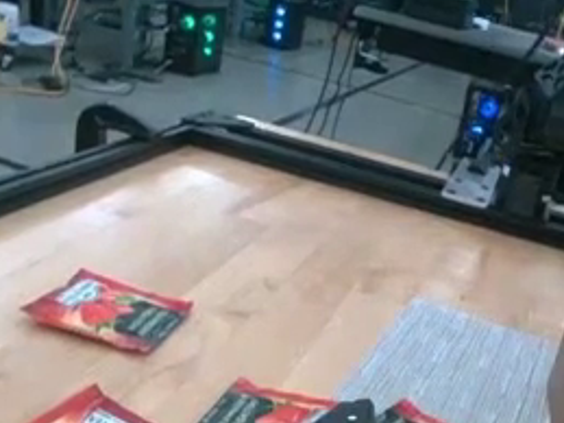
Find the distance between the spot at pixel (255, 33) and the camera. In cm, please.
450.6 centimetres.
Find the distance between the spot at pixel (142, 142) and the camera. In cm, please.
70.2 centimetres.
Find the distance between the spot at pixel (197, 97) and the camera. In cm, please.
376.3 centimetres.
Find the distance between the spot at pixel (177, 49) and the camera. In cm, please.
387.6 centimetres.
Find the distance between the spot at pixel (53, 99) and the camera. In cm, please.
337.8 centimetres.
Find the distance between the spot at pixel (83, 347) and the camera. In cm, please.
39.6 centimetres.
